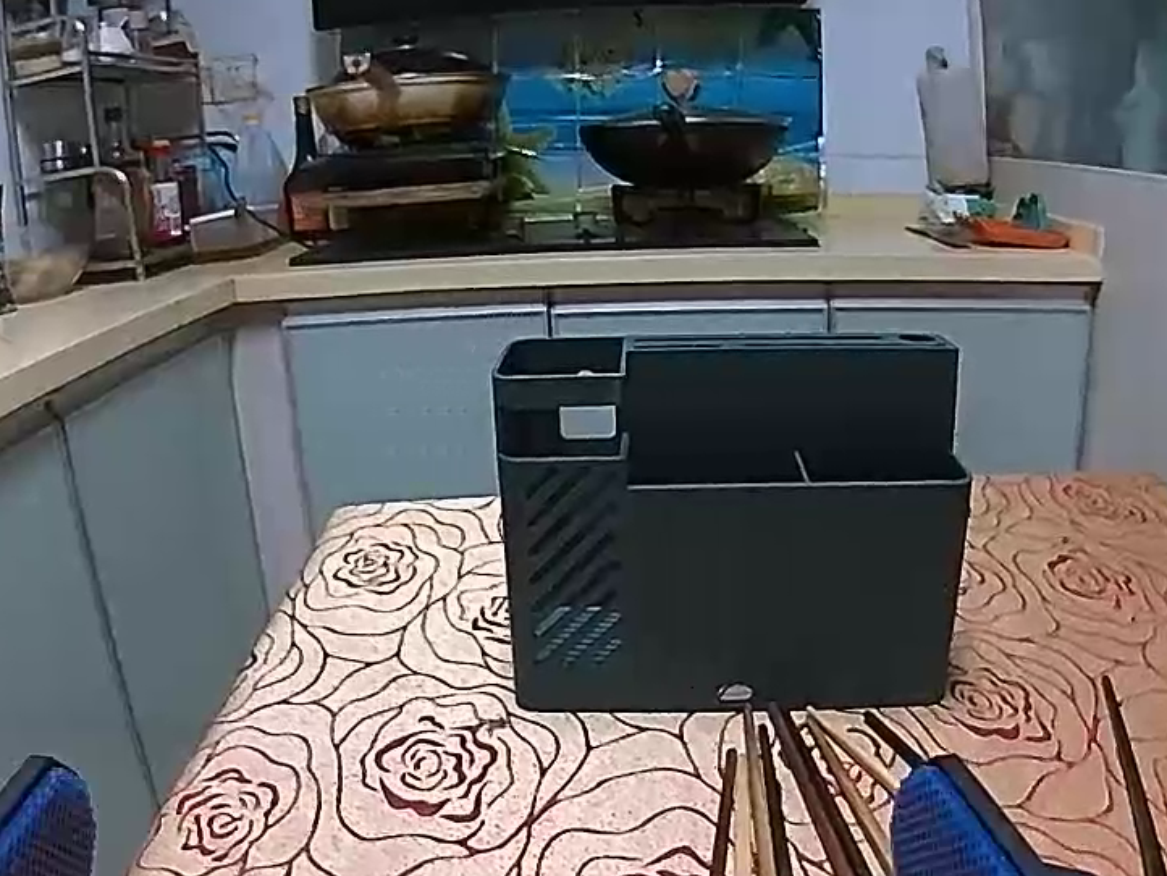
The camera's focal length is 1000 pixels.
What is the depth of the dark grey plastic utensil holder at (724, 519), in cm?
44.3
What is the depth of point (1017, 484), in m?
0.68
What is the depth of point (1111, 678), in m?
0.43
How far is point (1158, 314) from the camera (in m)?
0.98
